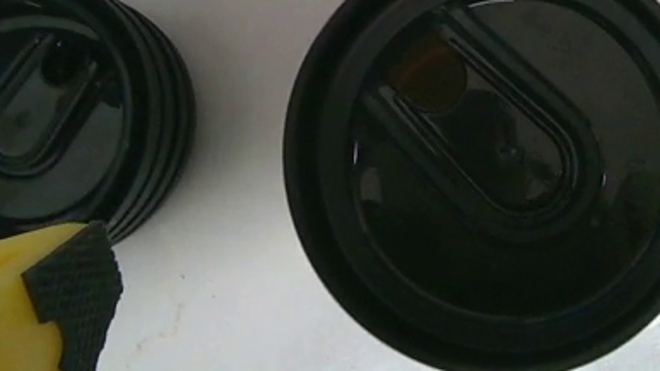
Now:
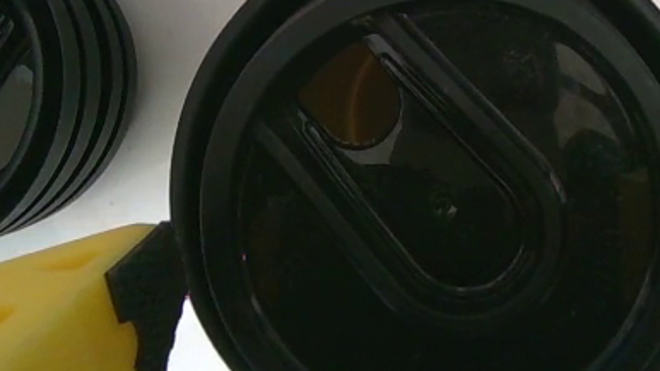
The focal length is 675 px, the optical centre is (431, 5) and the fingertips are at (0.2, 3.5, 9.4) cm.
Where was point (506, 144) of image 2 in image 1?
[552, 98]
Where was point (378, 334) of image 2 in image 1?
[467, 251]
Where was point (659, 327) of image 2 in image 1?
out of view
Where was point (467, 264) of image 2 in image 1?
[528, 193]
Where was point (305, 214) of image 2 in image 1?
[404, 161]
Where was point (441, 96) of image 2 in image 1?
[500, 66]
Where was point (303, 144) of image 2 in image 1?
[394, 110]
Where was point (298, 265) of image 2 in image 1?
[401, 202]
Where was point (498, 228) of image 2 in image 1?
[551, 163]
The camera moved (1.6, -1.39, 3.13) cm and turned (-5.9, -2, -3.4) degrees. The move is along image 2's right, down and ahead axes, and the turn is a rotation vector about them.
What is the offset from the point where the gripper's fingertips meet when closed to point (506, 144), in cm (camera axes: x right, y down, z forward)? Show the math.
Same point in image 1: (552, 98)
Lens distortion: small
With the camera's turn undone = (552, 98) rotated by (5.9, 2, 3.4) degrees = (572, 36)
Shift in y = 36 - 144 = -108 px
Pixels from centre = 36 - 5 = 31 px
Depth = (focal length * move down - pixels from centre * move ahead) / shift = (675 * (-1.39) - 31 * 3.13) / (-108) = (-938.25 - 97.03) / (-108) = -1035.28 / (-108) = 9.6 cm
Right of the camera = (x - centre x) * depth / focal length = (506 - 431) * 9.6 / 675 = 1.1 cm
Down from the camera = (y - centre y) * depth / focal length = (144 - 5) * 9.6 / 675 = 2.0 cm
Offset = (right, down, depth) - fingertips = (1.1, 2.0, 9.6) - (0.2, 3.5, 9.4) = (0.9, -1.5, 0.2) cm
Would the fingertips close on that exact spot? maybe
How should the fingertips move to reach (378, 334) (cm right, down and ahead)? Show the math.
Same point in image 1: (467, 251)
Lens distortion: small
With the camera's turn undone = (467, 251) rotated by (5.9, 2, 3.4) degrees = (477, 178)
Shift in y = 178 - 334 = -156 px
Pixels from centre = 178 - 5 = 173 px
Depth = (focal length * move down - pixels from centre * move ahead) / shift = (675 * (-1.39) - 173 * 3.13) / (-156) = (-938.25 - 541.49) / (-156) = -1479.74 / (-156) = 9.5 cm
Right of the camera = (x - centre x) * depth / focal length = (378 - 431) * 9.5 / 675 = -0.7 cm
Down from the camera = (y - centre y) * depth / focal length = (334 - 5) * 9.5 / 675 = 4.6 cm
Offset = (right, down, depth) - fingertips = (-0.7, 4.6, 9.5) - (0.2, 3.5, 9.4) = (-0.9, 1.1, 0.1) cm
Would the fingertips close on that exact spot? maybe
